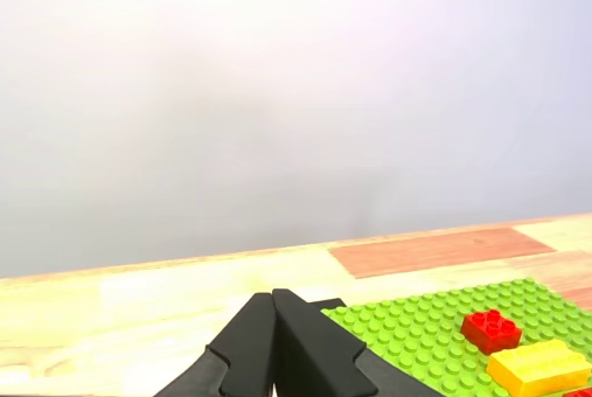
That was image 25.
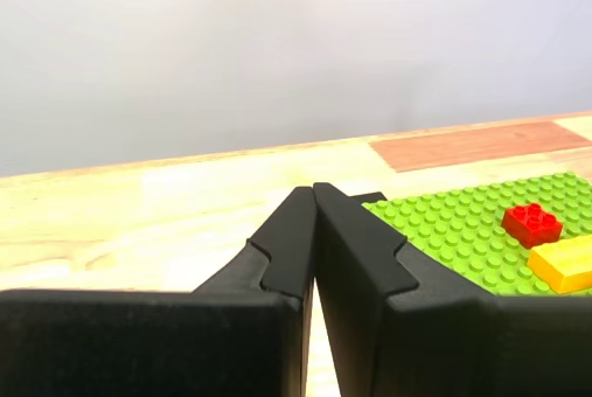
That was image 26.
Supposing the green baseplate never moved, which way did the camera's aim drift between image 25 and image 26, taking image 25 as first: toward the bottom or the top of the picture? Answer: the bottom
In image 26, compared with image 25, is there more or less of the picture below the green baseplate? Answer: more
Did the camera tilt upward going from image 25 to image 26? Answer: no
